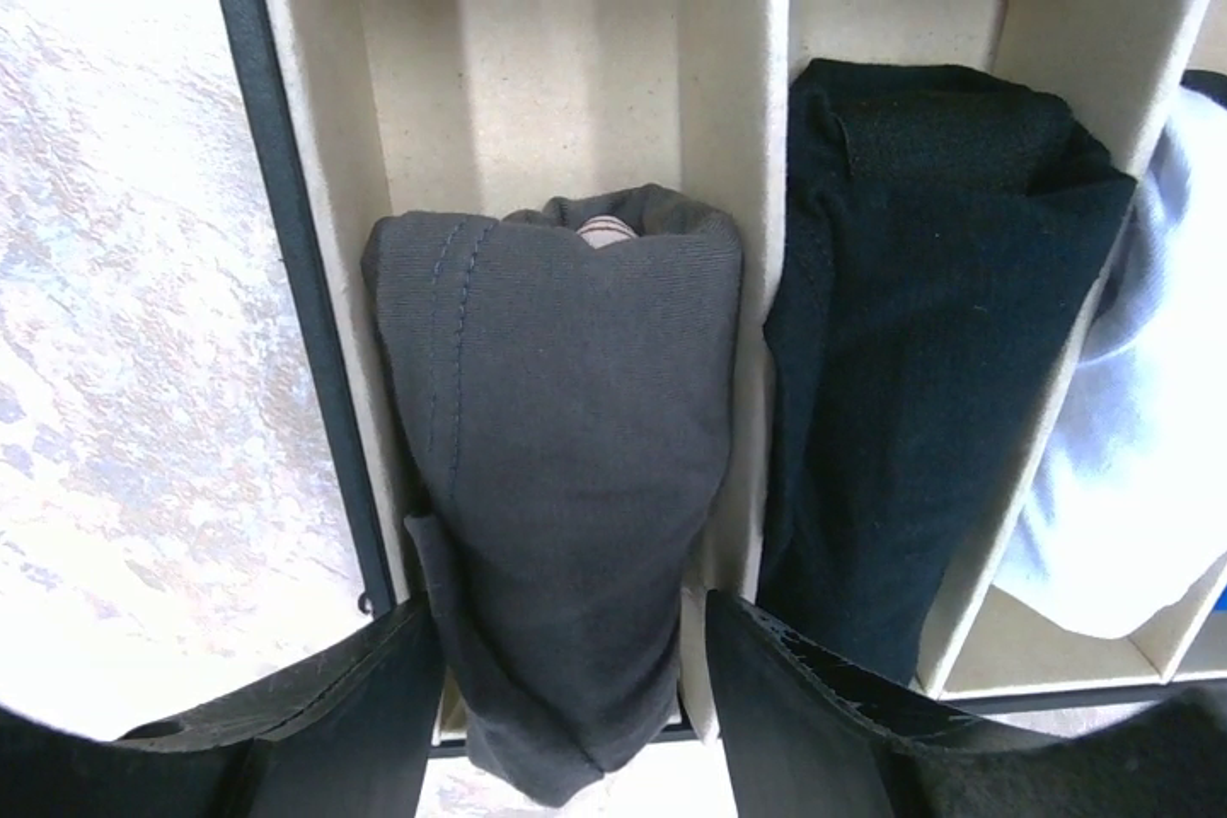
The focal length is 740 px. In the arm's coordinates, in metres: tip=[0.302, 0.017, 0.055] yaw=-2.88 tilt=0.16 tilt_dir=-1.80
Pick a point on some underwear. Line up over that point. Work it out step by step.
Underwear: pixel (570, 443)
Spot straight below the gripper: (569, 600)
Gap right in the picture: about 0.000 m
Gap up in the picture: about 0.047 m
Picture right, in the arm's axes = (cos(yaw), sin(yaw)) = (cos(-2.88), sin(-2.88)) = (-0.966, -0.259)
Picture up, in the arm's axes = (-sin(yaw), cos(yaw)) = (0.259, -0.966)
Move = gap right * picture right + gap up * picture up = 0.000 * (-0.966, -0.259) + 0.047 * (0.259, -0.966) = (0.012, -0.045) m
Goal = tip + move = (0.302, 0.017) + (0.012, -0.045) = (0.314, -0.028) m
Distance to move = sqrt(0.012^2 + (-0.045)^2) = 0.047 m
Lined up before moving (within 0.02 m)? 0.047 >= 0.02, so no
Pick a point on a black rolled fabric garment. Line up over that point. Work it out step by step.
Black rolled fabric garment: pixel (919, 341)
Spot straight below the gripper: (569, 600)
Gap right in the picture: about 0.055 m
Gap up in the picture: about 0.058 m
Picture right, in the arm's axes = (cos(yaw), sin(yaw)) = (cos(-2.88), sin(-2.88)) = (-0.966, -0.259)
Picture up, in the arm's axes = (-sin(yaw), cos(yaw)) = (0.259, -0.966)
Move = gap right * picture right + gap up * picture up = 0.055 * (-0.966, -0.259) + 0.058 * (0.259, -0.966) = (-0.038, -0.070) m
Goal = tip + move = (0.302, 0.017) + (-0.038, -0.070) = (0.264, -0.053) m
Distance to move = sqrt((-0.038)^2 + (-0.070)^2) = 0.080 m
Lined up before moving (within 0.02 m)? 0.080 >= 0.02, so no
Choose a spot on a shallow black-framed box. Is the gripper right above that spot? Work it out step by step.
Shallow black-framed box: pixel (314, 307)
Spot straight below the gripper: (569, 600)
Gap right in the picture: about -0.036 m
Gap up in the picture: about 0.066 m
Picture right, in the arm's axes = (cos(yaw), sin(yaw)) = (cos(-2.88), sin(-2.88)) = (-0.966, -0.259)
Picture up, in the arm's axes = (-sin(yaw), cos(yaw)) = (0.259, -0.966)
Move = gap right * picture right + gap up * picture up = -0.036 * (-0.966, -0.259) + 0.066 * (0.259, -0.966) = (0.052, -0.054) m
Goal = tip + move = (0.302, 0.017) + (0.052, -0.054) = (0.354, -0.037) m
Distance to move = sqrt(0.052^2 + (-0.054)^2) = 0.075 m
Lined up (within 0.02 m)? 0.075 >= 0.02, so no
